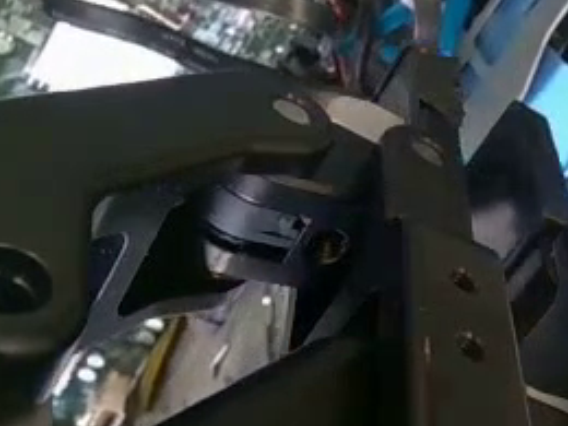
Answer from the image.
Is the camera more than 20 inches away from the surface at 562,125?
nope

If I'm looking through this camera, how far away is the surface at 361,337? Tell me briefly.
In camera coordinates, the surface at 361,337 has a depth of 3.6 inches.

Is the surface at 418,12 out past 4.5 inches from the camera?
yep

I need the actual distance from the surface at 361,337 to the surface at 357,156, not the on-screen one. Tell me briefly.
The real-world distance between the surface at 361,337 and the surface at 357,156 is approximately 1.3 inches.

